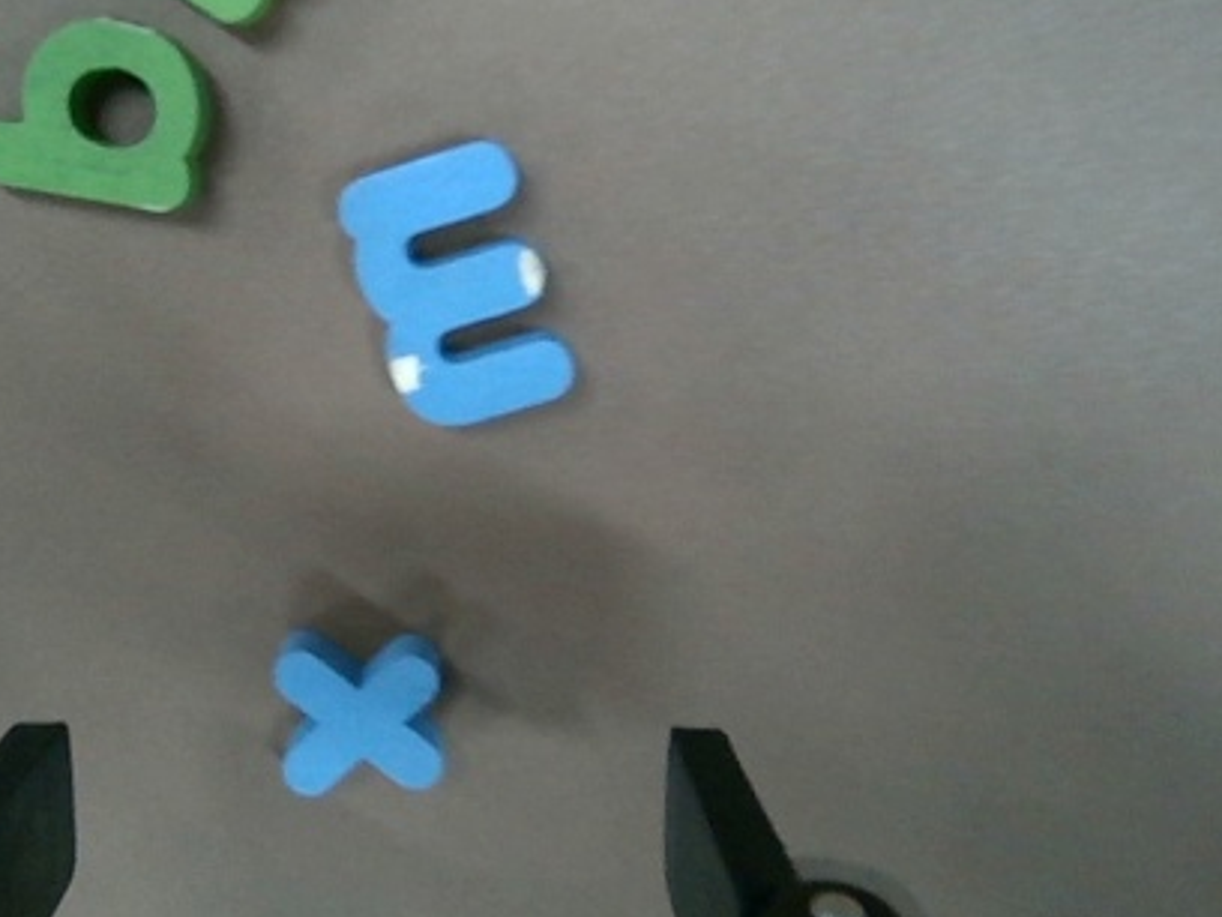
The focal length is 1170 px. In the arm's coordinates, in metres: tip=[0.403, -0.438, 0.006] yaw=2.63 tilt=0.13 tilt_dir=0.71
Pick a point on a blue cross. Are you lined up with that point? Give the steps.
Blue cross: pixel (366, 714)
Spot straight below the gripper: (373, 773)
Error right in the image ≈ -0.001 m
Error up in the image ≈ 0.010 m
Image right, in the arm's axes = (cos(yaw), sin(yaw)) = (cos(2.63), sin(2.63)) = (-0.872, 0.490)
Image up, in the arm's axes = (-sin(yaw), cos(yaw)) = (-0.490, -0.872)
Move = error right × image right + error up × image up = -0.001 × (-0.872, 0.490) + 0.010 × (-0.490, -0.872) = (-0.004, -0.009) m
New position = tip + move = (0.403, -0.438) + (-0.004, -0.009) = (0.399, -0.447) m
Distance to move = √((-0.004)² + (-0.009)²) = 0.010 m
Lined up (within 0.02 m)? 0.010 < 0.02, so yes
